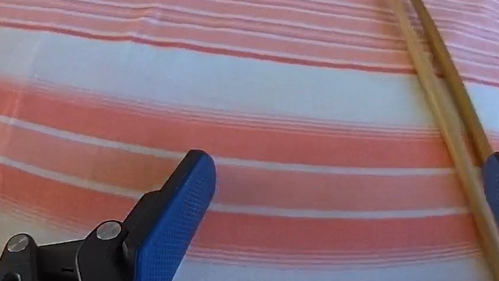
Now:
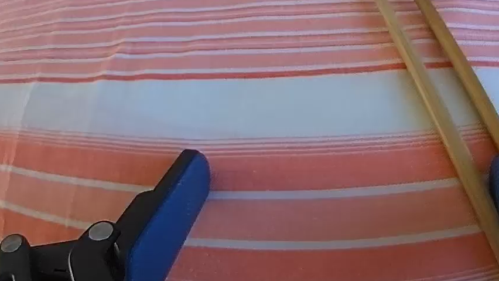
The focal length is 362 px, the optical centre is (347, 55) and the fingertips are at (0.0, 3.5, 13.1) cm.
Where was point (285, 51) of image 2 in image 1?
[312, 43]
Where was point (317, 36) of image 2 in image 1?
[339, 34]
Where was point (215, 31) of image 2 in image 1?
[246, 12]
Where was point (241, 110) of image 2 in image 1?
[273, 90]
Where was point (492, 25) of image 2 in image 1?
[479, 49]
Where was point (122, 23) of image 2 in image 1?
out of view
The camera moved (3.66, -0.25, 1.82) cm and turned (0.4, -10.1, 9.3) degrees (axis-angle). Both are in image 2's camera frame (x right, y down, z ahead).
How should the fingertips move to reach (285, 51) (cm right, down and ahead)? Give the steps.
In image 1: (312, 43)
Lens distortion: small
Corrected for the turn = (312, 43) rotated by (-0.4, 10.1, -9.3) degrees = (374, 46)
Parallax in x = 374 − 285 = 89 px
Pixels from centre = 374 − 347 = 27 px
Depth = (focal length × move right − pixels from centre × move ahead) / parallax = (362 × 3.66 − 27 × 1.82) / 89 = (1324.92 − 49.14) / 89 = 1275.78 / 89 = 14.3 cm
Right of the camera = (x − centre x) × depth / focal length = (285 − 347) × 14.3 / 362 = -2.4 cm
Down from the camera = (y − centre y) × depth / focal length = (51 − 55) × 14.3 / 362 = -0.2 cm
From the fingertips = (right, down, depth) − fingertips = (-2.4, -0.2, 14.3) − (0.0, 3.5, 13.1) = (-2.4, -3.7, 1.2) cm
If I closed now, would that point be between the fingertips? no
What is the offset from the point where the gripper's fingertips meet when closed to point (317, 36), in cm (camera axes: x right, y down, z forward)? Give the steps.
In image 1: (339, 34)
Lens distortion: small
Corrected for the turn = (339, 34) rotated by (-0.4, 10.1, -9.3) degrees = (400, 33)
Parallax in x = 400 − 317 = 83 px
Pixels from centre = 400 − 347 = 53 px
Depth = (focal length × move right − pixels from centre × move ahead) / parallax = (362 × 3.66 − 53 × 1.82) / 83 = (1324.92 − 96.46) / 83 = 1228.46 / 83 = 14.8 cm
Right of the camera = (x − centre x) × depth / focal length = (317 − 347) × 14.8 / 362 = -1.2 cm
Down from the camera = (y − centre y) × depth / focal length = (36 − 55) × 14.8 / 362 = -0.8 cm
From the fingertips = (right, down, depth) − fingertips = (-1.2, -0.8, 14.8) − (0.0, 3.5, 13.1) = (-1.2, -4.3, 1.7) cm
If I closed now, would that point be between the fingertips? no
